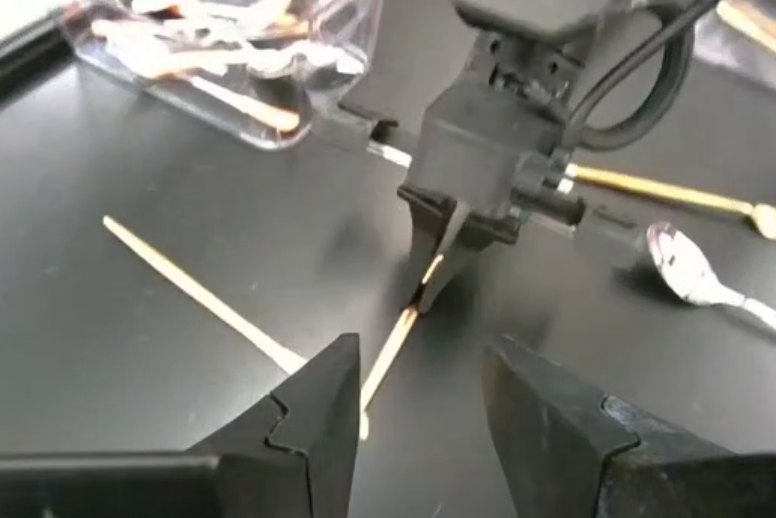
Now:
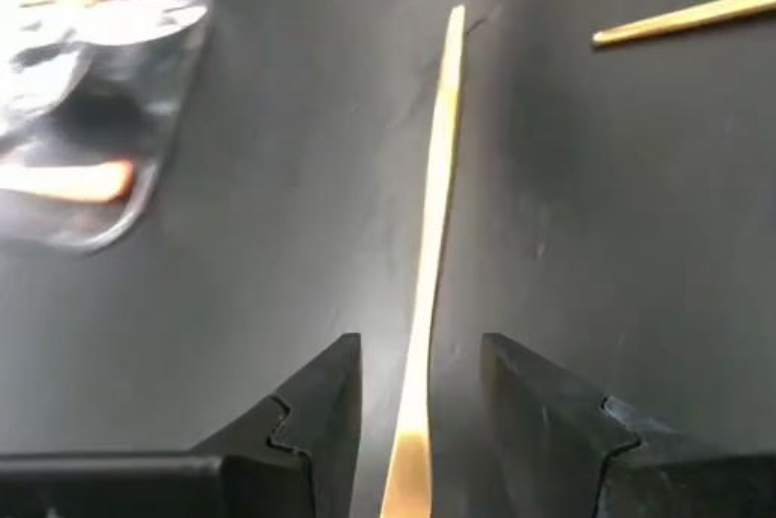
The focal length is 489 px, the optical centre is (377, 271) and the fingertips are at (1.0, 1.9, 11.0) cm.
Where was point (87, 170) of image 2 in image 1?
[275, 112]
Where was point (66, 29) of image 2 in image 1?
[282, 36]
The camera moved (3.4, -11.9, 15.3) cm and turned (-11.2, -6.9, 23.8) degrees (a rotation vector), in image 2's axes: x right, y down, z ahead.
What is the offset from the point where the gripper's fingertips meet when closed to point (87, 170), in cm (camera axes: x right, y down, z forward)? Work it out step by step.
Same point in image 1: (275, 112)
Lens distortion: small
With the camera's turn undone = (275, 112) rotated by (11.2, 6.9, -23.8) degrees = (250, 54)
Disparity in x = 250 - 87 = 163 px
Pixels from centre = 250 - 377 = -127 px
Depth = (focal length * move right - pixels from centre * move ahead) / disparity = (489 * 3.4 - (-127) * 15.3) / 163 = (1662.6 - (-1943.1)) / 163 = 3605.7 / 163 = 22.1 cm
Right of the camera ≈ -13.3 cm
Down from the camera ≈ -4.6 cm
From the fingertips = (right, down, depth) - fingertips = (-13.3, -4.6, 22.1) - (1.0, 1.9, 11.0) = (-14.3, -6.5, 11.1) cm
If I closed now, would that point be between the fingertips? no
